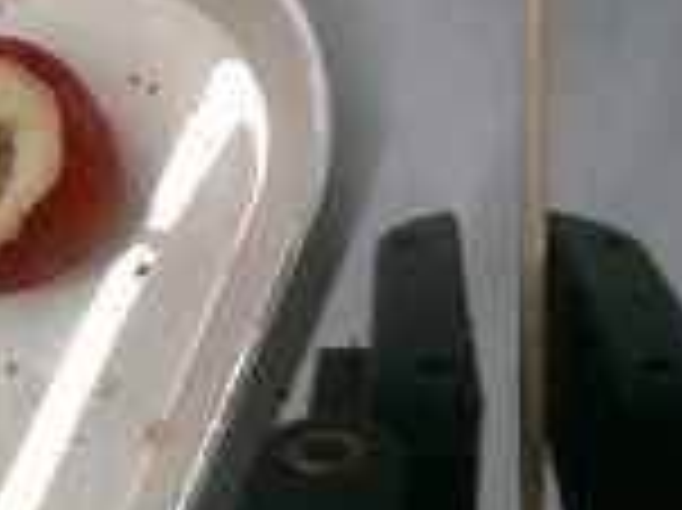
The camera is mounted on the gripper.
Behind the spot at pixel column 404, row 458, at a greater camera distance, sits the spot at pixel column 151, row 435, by 62 millimeters.
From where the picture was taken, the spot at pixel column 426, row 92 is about 134 millimeters away.
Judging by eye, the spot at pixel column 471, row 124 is 134 millimeters from the camera.
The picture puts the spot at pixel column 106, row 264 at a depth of 132 millimeters.
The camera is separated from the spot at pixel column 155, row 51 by 133 millimeters.
